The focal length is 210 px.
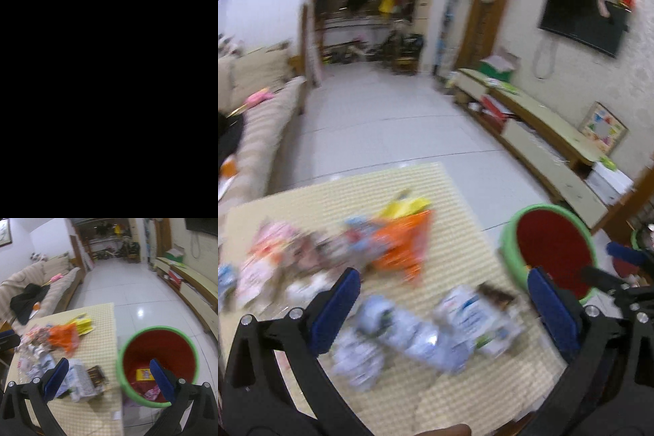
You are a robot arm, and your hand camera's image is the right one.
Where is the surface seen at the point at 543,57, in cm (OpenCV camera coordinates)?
(90.3, -136.5, 117.8)

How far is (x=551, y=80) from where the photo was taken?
122.2 cm

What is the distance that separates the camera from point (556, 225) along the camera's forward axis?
1.458ft

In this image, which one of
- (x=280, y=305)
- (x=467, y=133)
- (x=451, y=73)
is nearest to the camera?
(x=280, y=305)

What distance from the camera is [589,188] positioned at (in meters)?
0.95

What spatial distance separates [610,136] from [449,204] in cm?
137.3

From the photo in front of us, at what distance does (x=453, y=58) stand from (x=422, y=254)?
9.757 ft

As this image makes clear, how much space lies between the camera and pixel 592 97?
0.97 meters

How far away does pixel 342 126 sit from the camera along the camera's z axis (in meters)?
1.38

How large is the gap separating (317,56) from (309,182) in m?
2.43

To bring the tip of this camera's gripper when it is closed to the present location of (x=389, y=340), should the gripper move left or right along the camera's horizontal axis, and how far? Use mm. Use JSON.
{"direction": "left", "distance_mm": 63}

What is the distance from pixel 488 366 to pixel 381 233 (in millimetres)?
240

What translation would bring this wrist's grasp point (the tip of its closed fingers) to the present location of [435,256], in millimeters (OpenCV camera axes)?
(-7, 35, 210)

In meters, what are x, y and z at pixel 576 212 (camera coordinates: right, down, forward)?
(0.869, -0.027, 1.069)

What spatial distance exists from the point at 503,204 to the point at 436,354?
1012mm

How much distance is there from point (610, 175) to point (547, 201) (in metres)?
0.47

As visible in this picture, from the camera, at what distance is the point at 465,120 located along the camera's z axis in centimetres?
172.5

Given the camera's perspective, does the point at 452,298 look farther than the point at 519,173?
No

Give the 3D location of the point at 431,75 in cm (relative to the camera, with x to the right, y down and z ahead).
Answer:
(-10.6, -223.7, 269.0)

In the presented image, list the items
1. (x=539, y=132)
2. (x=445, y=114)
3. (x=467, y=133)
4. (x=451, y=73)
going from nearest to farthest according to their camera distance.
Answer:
(x=539, y=132) → (x=467, y=133) → (x=445, y=114) → (x=451, y=73)

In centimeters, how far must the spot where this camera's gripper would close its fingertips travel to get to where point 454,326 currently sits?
15.6

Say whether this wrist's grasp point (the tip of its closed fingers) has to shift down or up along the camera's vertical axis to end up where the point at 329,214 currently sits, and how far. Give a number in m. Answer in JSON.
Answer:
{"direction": "up", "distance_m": 0.035}

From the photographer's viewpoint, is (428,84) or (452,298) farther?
(428,84)

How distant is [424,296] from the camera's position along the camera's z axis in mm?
296

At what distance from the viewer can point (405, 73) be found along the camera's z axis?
2578mm

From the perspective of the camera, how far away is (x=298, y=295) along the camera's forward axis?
0.675ft

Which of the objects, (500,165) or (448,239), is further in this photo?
(500,165)
